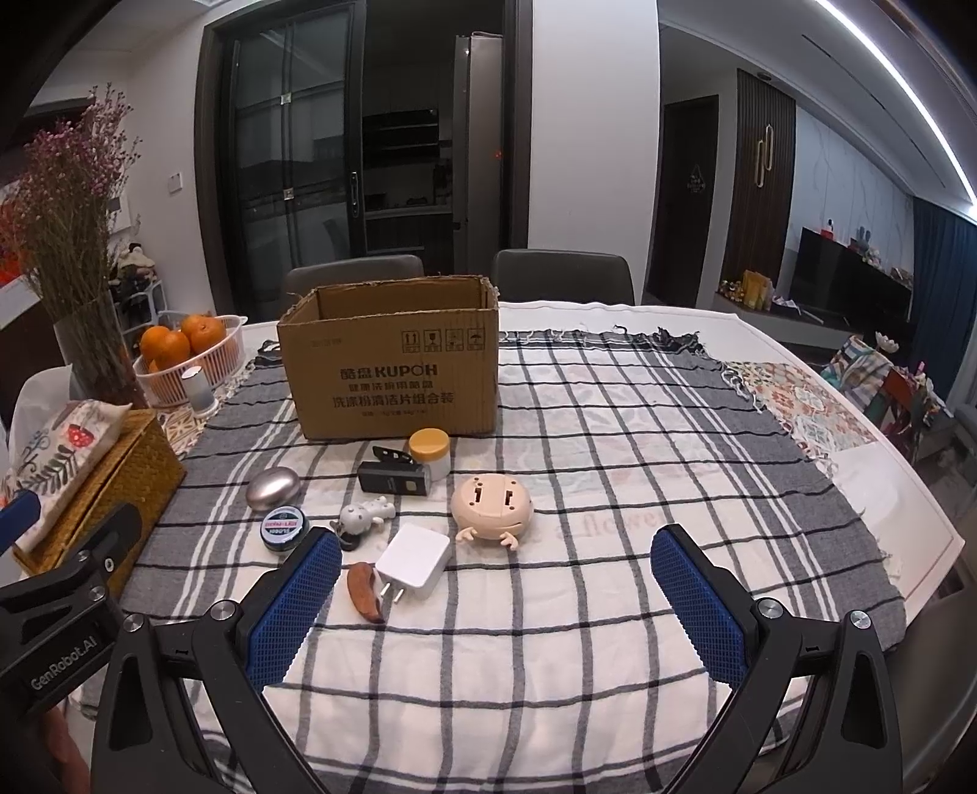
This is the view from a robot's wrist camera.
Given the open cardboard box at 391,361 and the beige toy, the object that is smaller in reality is the beige toy.
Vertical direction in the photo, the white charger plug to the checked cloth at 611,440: up.
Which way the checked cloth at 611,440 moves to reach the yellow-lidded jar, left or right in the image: left.
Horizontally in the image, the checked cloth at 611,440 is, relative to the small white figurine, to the right.
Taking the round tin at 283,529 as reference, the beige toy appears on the right side in the photo.
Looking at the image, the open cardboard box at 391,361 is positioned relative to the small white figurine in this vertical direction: up.
